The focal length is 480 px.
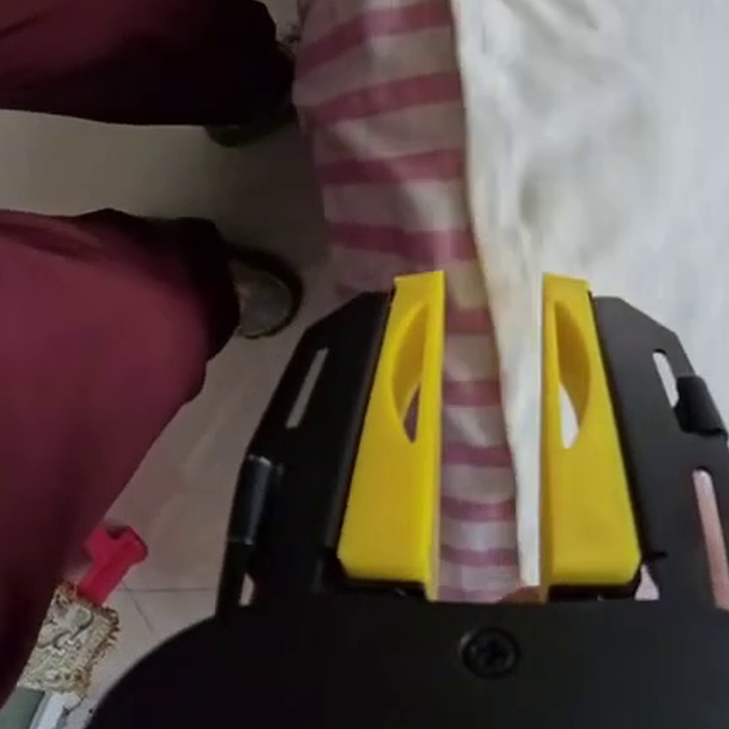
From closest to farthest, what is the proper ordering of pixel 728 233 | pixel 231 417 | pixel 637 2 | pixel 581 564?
pixel 581 564, pixel 637 2, pixel 728 233, pixel 231 417

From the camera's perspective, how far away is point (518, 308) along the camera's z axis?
0.205m

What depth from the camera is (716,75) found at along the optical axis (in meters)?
0.177

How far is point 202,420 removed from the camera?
3.180 ft

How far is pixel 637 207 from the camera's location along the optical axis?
0.199m

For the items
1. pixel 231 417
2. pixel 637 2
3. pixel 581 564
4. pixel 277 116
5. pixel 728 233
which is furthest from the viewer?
pixel 231 417

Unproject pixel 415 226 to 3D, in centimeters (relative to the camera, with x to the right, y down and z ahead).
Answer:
(2.2, -6.2, 20.9)

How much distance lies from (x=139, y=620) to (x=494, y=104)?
4.740 ft

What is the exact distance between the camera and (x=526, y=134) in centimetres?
18.6

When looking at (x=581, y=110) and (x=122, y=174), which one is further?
(x=122, y=174)

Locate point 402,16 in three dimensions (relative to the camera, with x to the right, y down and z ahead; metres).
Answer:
(0.009, -0.158, 0.183)

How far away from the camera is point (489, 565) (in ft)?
0.877

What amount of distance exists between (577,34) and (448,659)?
0.796ft

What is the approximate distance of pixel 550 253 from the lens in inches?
7.90

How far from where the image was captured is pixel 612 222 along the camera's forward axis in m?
0.201

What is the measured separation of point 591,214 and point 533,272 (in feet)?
0.139

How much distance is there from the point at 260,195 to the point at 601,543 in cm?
80.8

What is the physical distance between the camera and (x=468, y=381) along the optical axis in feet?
0.744

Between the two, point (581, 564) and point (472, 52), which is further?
point (472, 52)

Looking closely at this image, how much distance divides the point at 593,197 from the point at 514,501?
16.3cm

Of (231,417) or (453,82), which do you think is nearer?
(453,82)

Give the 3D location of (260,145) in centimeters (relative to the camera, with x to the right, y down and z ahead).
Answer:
(-19.0, -35.5, 75.2)
